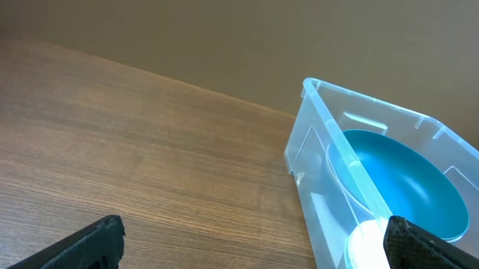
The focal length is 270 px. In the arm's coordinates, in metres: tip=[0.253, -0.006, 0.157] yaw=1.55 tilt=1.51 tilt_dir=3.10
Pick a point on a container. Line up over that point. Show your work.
Container: pixel (361, 108)
Going straight down, the gripper lands: below the picture
Offset right in the picture ≈ 0.212 m
Offset up in the picture ≈ 0.364 m
Picture right, in the arm's axes = (cos(yaw), sin(yaw)) = (cos(1.55), sin(1.55)) = (0.021, 1.000)
Picture up, in the arm's axes = (-sin(yaw), cos(yaw)) = (-1.000, 0.021)
Move = offset right × picture right + offset up × picture up = 0.212 × (0.021, 1.000) + 0.364 × (-1.000, 0.021) = (-0.360, 0.220) m
Target = tip + move = (0.253, -0.006) + (-0.360, 0.220) = (-0.107, 0.214) m
Length of the move = √((-0.360)² + 0.220²) = 0.422 m
Lined up to begin with (within 0.02 m)? 0.422 ≥ 0.02, so no
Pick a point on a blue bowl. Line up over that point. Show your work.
Blue bowl: pixel (421, 196)
Going straight down, the gripper lands: below the picture
Offset right in the picture ≈ 0.313 m
Offset up in the picture ≈ 0.249 m
Picture right, in the arm's axes = (cos(yaw), sin(yaw)) = (cos(1.55), sin(1.55)) = (0.021, 1.000)
Picture up, in the arm's axes = (-sin(yaw), cos(yaw)) = (-1.000, 0.021)
Move = offset right × picture right + offset up × picture up = 0.313 × (0.021, 1.000) + 0.249 × (-1.000, 0.021) = (-0.242, 0.318) m
Target = tip + move = (0.253, -0.006) + (-0.242, 0.318) = (0.011, 0.312) m
Length of the move = √((-0.242)² + 0.318²) = 0.400 m
Lined up to begin with (within 0.02 m)? 0.400 ≥ 0.02, so no
